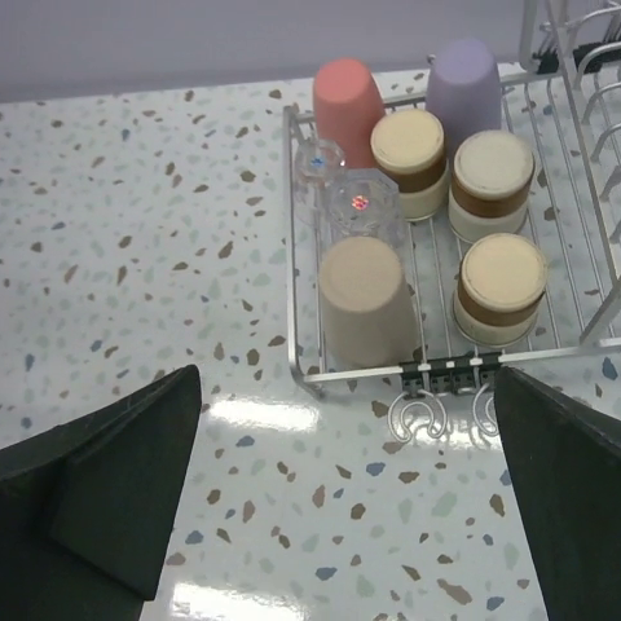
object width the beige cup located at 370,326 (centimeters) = 7
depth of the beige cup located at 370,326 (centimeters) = 37
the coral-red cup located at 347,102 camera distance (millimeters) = 447
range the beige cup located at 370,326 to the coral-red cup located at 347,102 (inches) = 8
